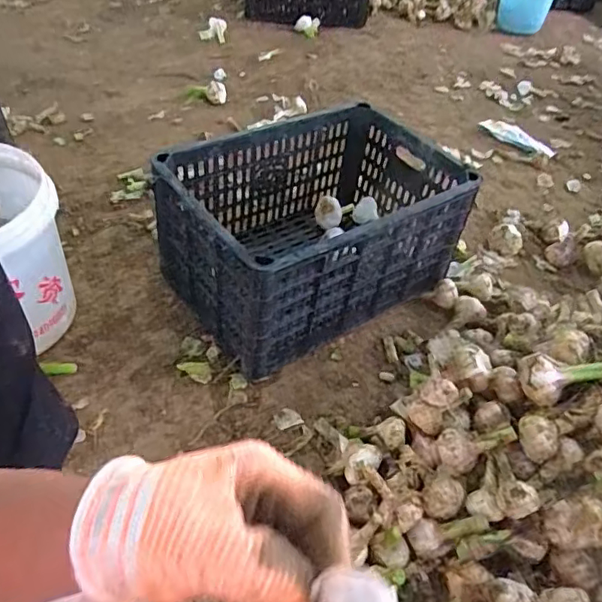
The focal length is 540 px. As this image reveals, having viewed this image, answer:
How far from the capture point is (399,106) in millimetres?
1506

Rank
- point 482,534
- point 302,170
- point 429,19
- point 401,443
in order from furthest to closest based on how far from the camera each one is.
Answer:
point 429,19, point 302,170, point 401,443, point 482,534

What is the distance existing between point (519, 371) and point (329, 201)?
468 mm

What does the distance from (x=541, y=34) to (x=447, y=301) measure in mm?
1865

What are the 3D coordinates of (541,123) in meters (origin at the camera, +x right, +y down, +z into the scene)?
(0.710, -0.524, 1.598)

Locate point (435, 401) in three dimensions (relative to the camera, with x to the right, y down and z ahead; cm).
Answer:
(17.8, 13.3, 71.5)

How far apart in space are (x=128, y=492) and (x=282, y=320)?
1.759 ft

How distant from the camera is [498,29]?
2199 mm

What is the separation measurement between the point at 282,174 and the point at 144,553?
33.38 inches

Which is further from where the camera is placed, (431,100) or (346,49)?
(346,49)

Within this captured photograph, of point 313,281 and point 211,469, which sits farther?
point 313,281

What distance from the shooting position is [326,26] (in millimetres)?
1963

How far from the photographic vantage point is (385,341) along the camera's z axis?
0.896 m

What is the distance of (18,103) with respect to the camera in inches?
57.74

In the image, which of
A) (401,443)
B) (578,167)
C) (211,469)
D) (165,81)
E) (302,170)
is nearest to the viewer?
(211,469)

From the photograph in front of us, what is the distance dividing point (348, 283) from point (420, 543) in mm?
365

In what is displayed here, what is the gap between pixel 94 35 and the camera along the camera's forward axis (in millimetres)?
1792

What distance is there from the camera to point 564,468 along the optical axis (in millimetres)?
661

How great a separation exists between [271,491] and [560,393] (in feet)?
1.964

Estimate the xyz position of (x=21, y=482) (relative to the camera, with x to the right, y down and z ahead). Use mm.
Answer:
(-125, 81, 242)

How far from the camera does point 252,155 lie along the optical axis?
35.92 inches

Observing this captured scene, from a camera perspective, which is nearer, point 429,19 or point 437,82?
point 437,82

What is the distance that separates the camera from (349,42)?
1814 millimetres
